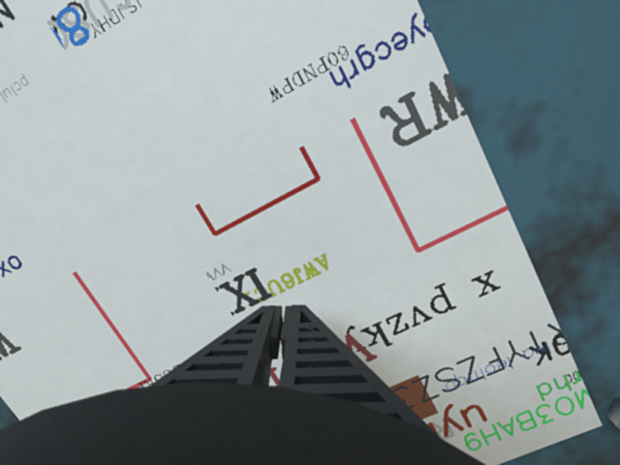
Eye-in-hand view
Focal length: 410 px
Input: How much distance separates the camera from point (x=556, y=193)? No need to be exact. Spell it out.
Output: fourteen centimetres
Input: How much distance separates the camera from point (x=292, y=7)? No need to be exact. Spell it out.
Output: thirteen centimetres
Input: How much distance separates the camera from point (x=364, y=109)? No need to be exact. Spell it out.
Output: thirteen centimetres
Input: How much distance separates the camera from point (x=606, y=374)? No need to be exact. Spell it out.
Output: fifteen centimetres
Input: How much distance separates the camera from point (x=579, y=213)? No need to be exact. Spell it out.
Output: fourteen centimetres
